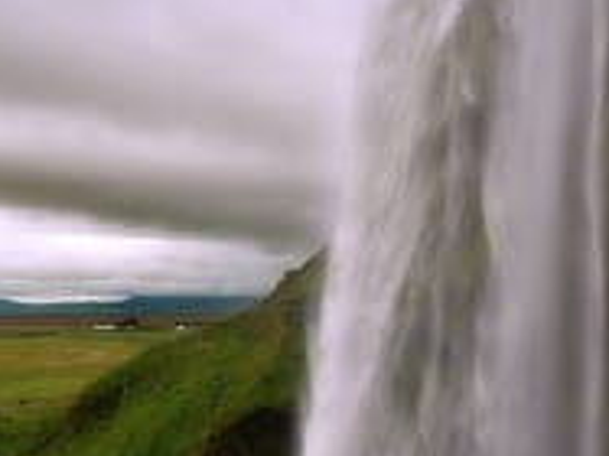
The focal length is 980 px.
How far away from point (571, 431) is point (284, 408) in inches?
659

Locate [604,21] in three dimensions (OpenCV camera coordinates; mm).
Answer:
(8545, -5845, 28330)

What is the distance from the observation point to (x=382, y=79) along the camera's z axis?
34272mm

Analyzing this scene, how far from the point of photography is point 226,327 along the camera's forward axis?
59437 mm

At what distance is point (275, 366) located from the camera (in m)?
48.9

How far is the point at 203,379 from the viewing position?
5176 centimetres

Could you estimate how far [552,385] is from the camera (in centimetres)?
2815

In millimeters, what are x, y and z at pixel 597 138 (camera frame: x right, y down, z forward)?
(8238, -2470, 27747)

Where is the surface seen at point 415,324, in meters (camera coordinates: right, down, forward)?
(3.39, 2.98, 29.87)

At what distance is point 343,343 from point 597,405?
8340 millimetres

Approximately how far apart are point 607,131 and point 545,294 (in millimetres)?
4961

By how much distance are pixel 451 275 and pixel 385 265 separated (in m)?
2.14

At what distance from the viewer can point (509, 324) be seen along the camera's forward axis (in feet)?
92.9

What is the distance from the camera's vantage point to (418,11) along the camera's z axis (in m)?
34.5

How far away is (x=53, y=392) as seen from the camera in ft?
240

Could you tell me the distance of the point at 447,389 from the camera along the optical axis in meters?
28.5
